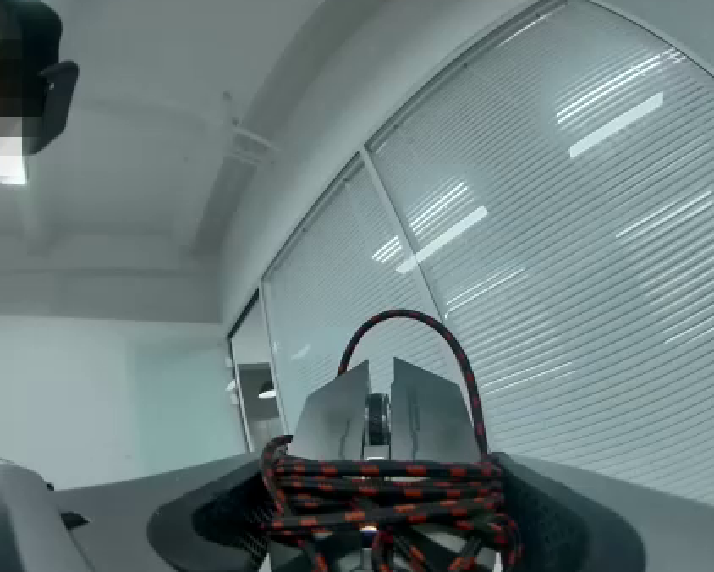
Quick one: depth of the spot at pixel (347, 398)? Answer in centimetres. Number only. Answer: 11
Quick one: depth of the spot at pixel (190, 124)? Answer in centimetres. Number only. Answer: 183
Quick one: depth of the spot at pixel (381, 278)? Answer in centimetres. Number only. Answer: 104
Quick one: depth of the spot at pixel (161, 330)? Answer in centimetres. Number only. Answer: 210
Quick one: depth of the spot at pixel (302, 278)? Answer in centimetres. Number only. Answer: 148
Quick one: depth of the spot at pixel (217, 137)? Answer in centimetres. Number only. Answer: 198
